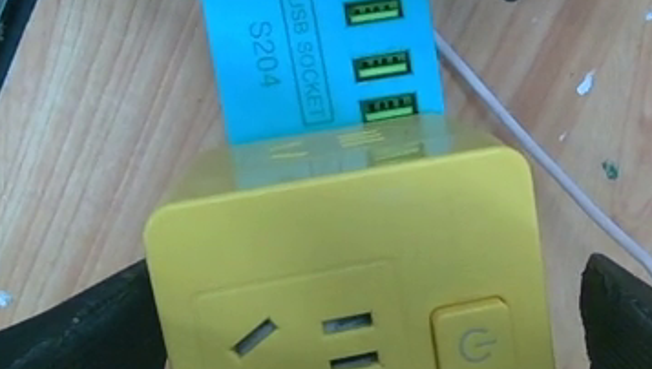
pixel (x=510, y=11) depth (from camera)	0.204 meters.
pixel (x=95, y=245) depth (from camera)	0.210 meters.
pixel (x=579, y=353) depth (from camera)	0.221 meters.
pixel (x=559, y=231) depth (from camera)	0.214 meters.
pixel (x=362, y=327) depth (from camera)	0.120 meters.
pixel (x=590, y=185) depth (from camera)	0.212 meters.
